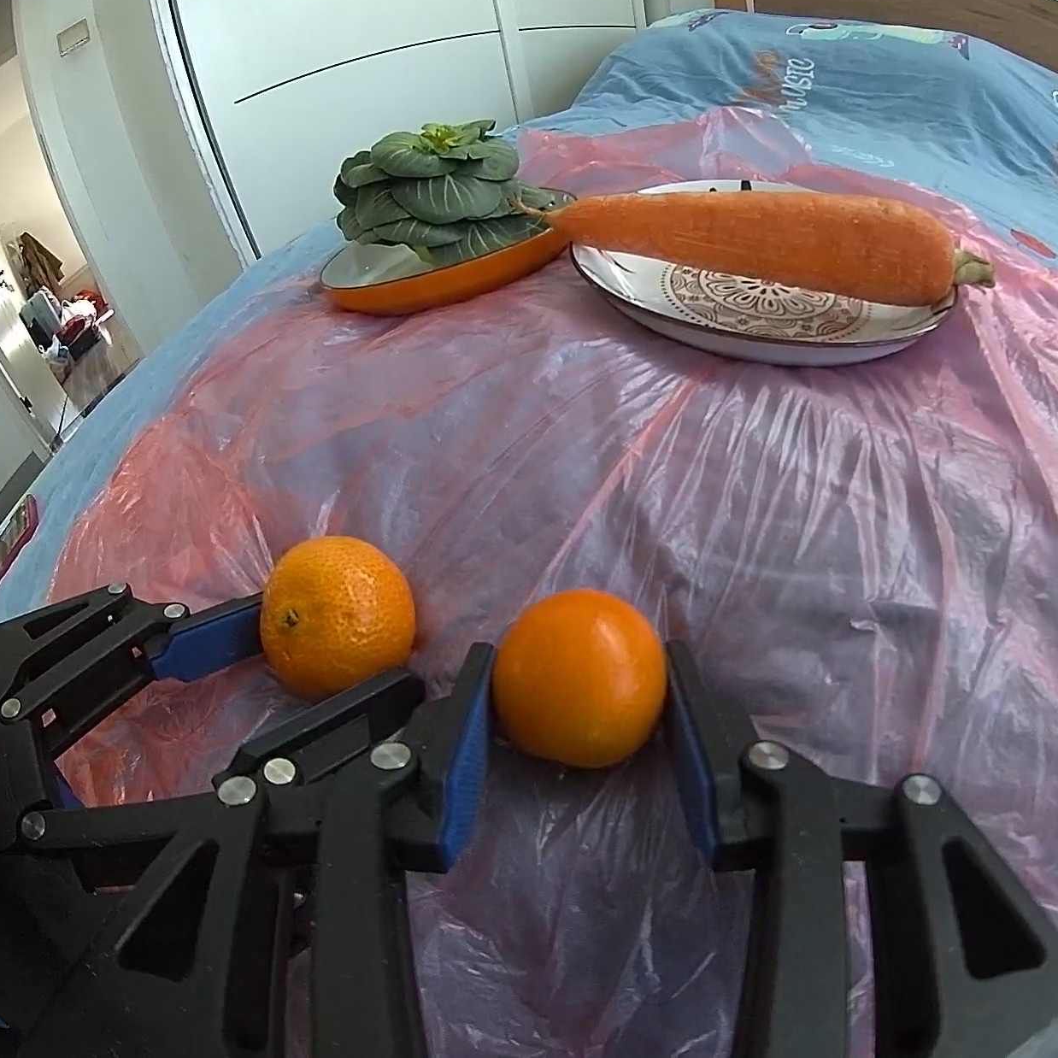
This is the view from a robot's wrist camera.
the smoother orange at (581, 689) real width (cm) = 3
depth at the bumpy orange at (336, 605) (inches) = 5
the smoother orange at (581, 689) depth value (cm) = 9
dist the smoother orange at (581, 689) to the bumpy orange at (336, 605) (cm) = 6
